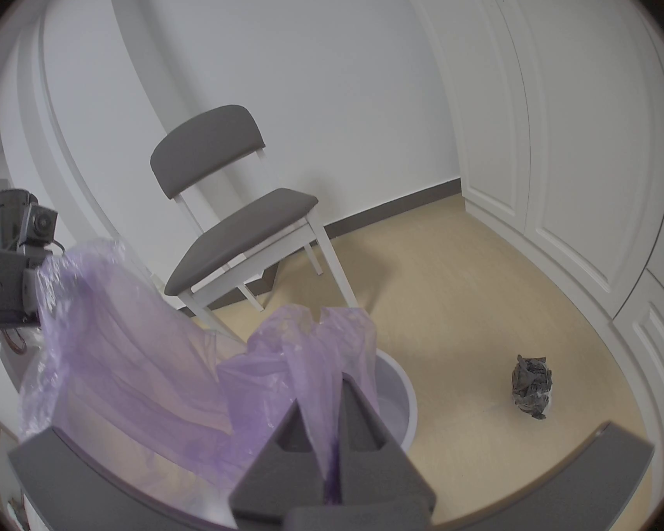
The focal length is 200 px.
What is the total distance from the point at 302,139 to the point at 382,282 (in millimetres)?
741

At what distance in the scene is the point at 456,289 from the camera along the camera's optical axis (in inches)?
23.31

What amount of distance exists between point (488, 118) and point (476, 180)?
273 mm

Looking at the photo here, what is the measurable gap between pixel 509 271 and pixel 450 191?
66.0 centimetres

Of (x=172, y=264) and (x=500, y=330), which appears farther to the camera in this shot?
(x=172, y=264)

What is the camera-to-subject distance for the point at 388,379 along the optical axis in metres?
0.292

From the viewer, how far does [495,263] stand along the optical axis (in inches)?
23.42

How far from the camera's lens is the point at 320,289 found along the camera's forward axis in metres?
0.857

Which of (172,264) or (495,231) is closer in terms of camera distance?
(495,231)

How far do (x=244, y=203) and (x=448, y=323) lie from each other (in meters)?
1.059

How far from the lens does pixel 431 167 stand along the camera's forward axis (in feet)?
3.117

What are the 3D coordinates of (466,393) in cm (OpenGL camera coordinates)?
(31.5, -29.4, -36.3)

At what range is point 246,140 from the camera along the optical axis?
1.878ft

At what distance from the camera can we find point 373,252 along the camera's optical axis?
0.913 metres

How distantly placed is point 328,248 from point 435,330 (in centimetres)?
38.2

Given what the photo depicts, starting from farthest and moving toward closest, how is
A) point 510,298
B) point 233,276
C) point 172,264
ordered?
point 172,264
point 510,298
point 233,276

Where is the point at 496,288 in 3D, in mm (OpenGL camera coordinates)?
(520, -70, -526)

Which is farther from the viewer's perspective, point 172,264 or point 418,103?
point 172,264

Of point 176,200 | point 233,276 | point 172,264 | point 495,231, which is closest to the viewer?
point 233,276

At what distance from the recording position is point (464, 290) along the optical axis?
22.65 inches

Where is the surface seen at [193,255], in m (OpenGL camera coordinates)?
(-0.347, 0.028, -0.442)

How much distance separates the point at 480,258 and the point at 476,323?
0.286m

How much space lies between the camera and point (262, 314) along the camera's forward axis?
86.9 centimetres
